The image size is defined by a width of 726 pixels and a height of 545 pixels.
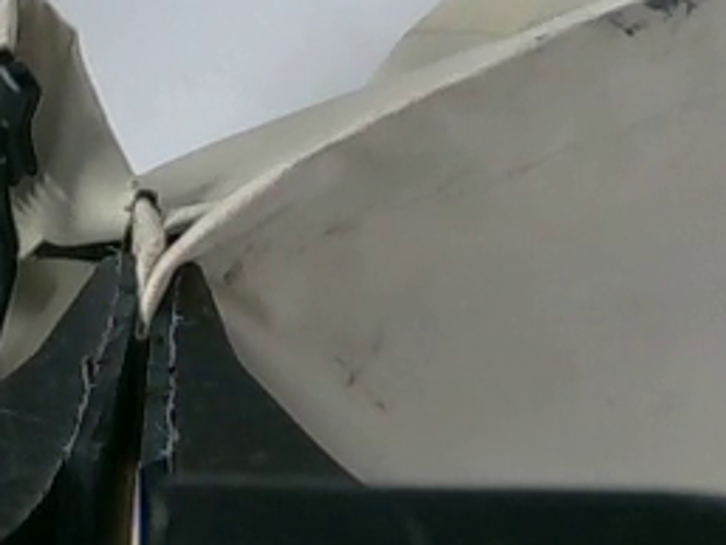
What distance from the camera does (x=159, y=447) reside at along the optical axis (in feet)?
0.284

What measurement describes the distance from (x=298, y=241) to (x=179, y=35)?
1.379ft

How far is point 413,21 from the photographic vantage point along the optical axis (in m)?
0.468

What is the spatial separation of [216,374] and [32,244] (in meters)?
0.098

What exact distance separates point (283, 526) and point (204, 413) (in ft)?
0.196

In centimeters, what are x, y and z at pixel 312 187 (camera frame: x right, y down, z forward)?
(-0.7, -1.2, 15.7)

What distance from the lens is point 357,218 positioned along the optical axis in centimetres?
16.7

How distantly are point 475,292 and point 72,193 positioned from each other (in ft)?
0.225

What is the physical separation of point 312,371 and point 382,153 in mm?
33

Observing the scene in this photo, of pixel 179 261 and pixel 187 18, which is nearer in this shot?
pixel 179 261

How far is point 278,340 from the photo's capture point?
16.0 cm

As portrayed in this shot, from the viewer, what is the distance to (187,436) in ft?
0.287

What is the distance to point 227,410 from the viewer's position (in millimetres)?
94

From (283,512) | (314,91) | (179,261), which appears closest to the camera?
(283,512)

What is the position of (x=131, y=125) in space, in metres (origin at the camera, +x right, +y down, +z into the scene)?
(-0.120, -0.076, 0.563)

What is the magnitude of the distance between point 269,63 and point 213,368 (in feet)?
1.393

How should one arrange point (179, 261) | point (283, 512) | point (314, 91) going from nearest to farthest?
point (283, 512), point (179, 261), point (314, 91)

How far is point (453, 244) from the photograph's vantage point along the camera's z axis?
0.183 metres

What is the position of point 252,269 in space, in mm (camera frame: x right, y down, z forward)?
(-16, -1, 155)

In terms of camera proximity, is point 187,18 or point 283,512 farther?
point 187,18

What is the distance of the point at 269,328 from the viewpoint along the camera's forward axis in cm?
15.9

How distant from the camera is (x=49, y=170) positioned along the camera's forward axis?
0.601 ft
